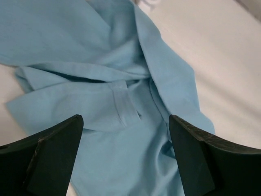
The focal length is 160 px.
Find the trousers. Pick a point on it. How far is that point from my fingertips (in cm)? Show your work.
Where the fingertips would meet: at (125, 117), depth ~ 14.9 cm
Trousers: at (122, 45), depth ~ 33.3 cm
Forward = object depth - fingertip depth = 33.3 - 14.9 = 18.4 cm
Right of the fingertips ~ -1.3 cm
Down from the fingertips ~ -13.1 cm
Straight-line distance = sqrt(forward**2 + right**2 + down**2) = sqrt(18.4**2 + (-1.3)**2 + (-13.1)**2) = 22.6 cm
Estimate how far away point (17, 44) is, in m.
0.289
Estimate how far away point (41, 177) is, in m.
0.082
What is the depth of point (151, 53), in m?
0.316
